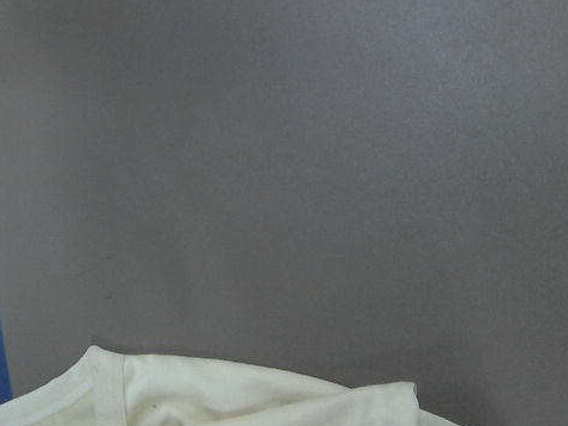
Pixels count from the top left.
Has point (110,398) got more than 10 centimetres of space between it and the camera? Yep.
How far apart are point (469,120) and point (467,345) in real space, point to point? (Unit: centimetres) 10.0 centimetres.
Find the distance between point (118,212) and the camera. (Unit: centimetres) 29.3 centimetres.
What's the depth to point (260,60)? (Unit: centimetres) 28.8 centimetres.
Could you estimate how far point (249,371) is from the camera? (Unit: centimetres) 25.4 centimetres.
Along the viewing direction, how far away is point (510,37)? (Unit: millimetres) 259 millimetres.
